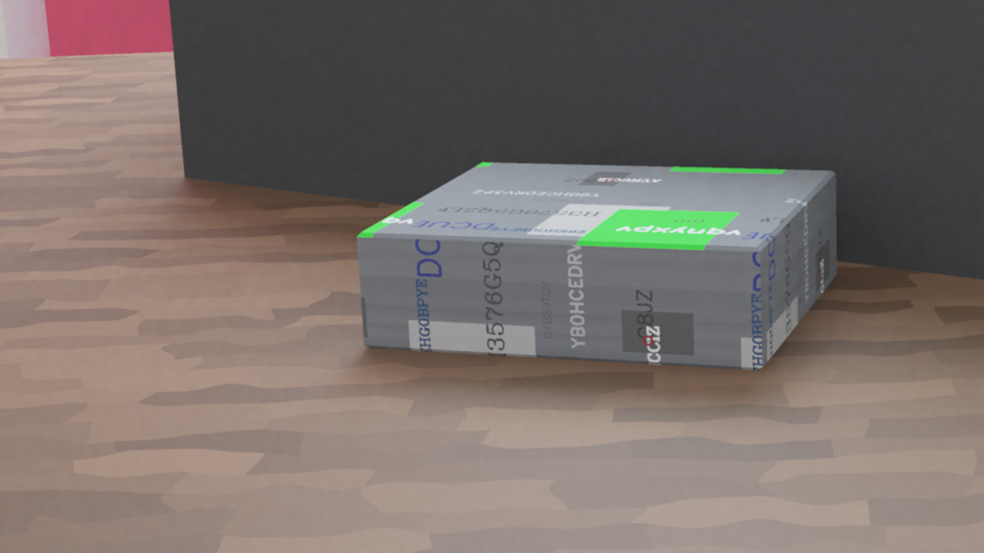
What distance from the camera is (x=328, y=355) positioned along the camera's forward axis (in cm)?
43.6

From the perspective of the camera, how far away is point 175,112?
740 mm

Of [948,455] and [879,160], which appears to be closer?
[948,455]

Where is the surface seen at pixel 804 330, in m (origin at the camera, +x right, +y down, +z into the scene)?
(0.065, 0.011, 0.437)

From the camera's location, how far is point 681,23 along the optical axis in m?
0.503

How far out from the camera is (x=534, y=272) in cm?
42.2

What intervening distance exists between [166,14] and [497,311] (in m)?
3.668

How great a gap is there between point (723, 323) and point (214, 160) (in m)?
0.245

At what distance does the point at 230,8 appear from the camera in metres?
0.598

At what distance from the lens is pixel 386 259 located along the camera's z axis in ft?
1.420

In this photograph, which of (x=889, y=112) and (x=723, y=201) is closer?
(x=723, y=201)

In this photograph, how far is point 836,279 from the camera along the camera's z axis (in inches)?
18.69

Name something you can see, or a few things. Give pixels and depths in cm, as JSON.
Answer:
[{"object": "box", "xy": [603, 263], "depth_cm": 41.6}]

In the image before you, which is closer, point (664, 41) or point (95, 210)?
point (664, 41)

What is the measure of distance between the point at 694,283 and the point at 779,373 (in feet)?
0.079

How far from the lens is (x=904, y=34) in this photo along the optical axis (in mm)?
467

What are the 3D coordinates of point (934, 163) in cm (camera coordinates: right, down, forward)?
(9.9, -2.5, 46.9)

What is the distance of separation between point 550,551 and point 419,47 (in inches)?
10.02
